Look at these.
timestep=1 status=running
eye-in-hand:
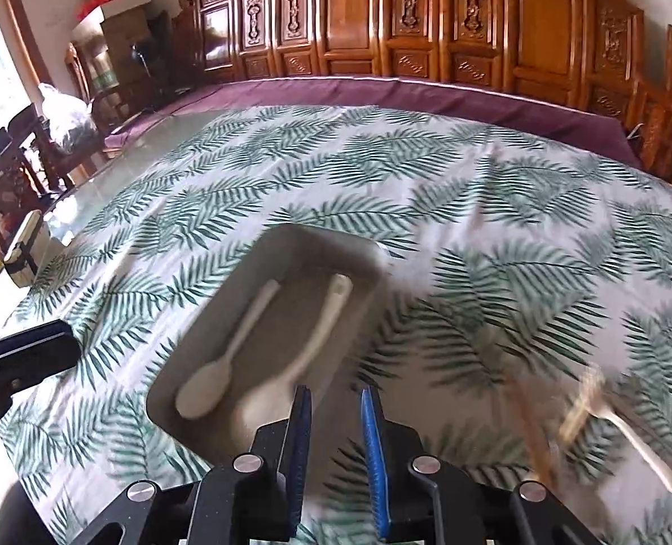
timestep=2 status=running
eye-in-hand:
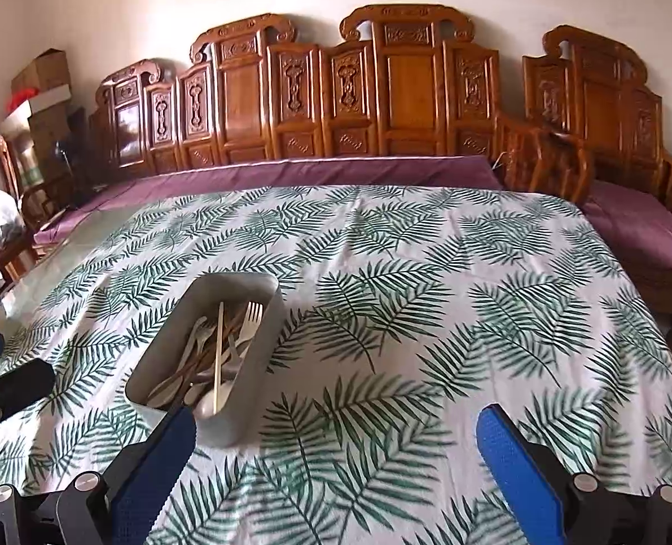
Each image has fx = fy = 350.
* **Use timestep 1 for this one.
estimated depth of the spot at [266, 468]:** 7 centimetres
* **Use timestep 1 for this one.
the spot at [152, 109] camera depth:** 138 centimetres
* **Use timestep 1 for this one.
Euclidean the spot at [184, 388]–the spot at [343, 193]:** 29 centimetres
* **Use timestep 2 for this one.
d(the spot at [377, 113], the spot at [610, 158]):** 98 centimetres
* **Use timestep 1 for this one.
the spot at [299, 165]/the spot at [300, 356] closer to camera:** the spot at [300, 356]
